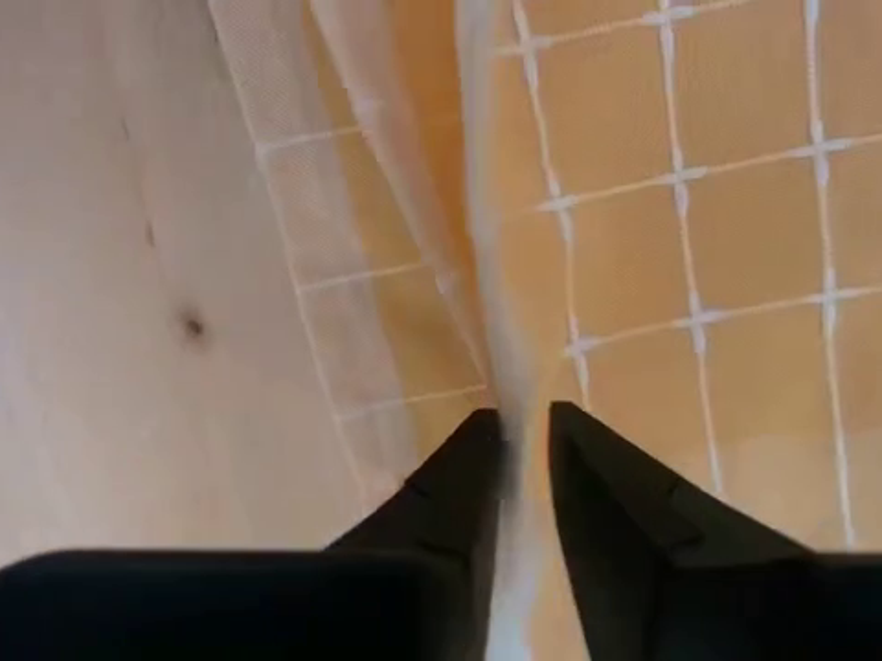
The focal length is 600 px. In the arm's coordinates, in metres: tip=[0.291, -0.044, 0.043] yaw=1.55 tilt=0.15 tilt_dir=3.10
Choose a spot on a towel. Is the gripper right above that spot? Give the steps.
Towel: pixel (498, 358)
Going straight down, the gripper lands at: (510, 380)
Offset right in the picture: about -0.003 m
Offset up in the picture: about 0.005 m
Picture right, in the arm's axes = (cos(yaw), sin(yaw)) = (cos(1.55), sin(1.55)) = (0.021, 1.000)
Picture up, in the arm's axes = (-sin(yaw), cos(yaw)) = (-1.000, 0.021)
Move = offset right * picture right + offset up * picture up = -0.003 * (0.021, 1.000) + 0.005 * (-1.000, 0.021) = (-0.005, -0.003) m
New position = tip + move = (0.291, -0.044) + (-0.005, -0.003) = (0.286, -0.047) m
Length of the move = sqrt((-0.005)^2 + (-0.003)^2) = 0.006 m
Lined up (within 0.02 m)? 0.006 < 0.02, so yes
